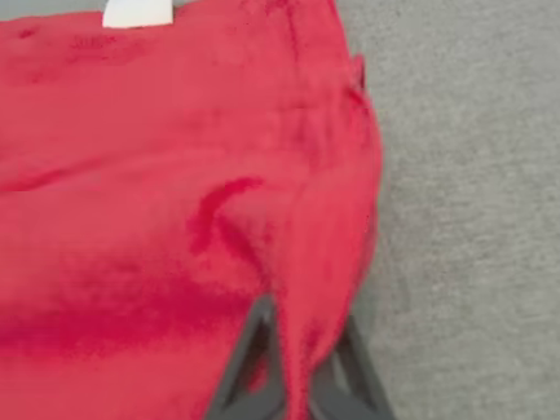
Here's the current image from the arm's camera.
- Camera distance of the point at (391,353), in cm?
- The depth is 12.6 cm.
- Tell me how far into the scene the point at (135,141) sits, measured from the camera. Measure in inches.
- I'd estimate 6.9 in.
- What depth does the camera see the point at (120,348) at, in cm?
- Looks like 12.8 cm.
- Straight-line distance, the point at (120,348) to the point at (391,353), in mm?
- ~55 mm
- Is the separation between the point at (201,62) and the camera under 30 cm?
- yes
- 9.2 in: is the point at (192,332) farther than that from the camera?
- no
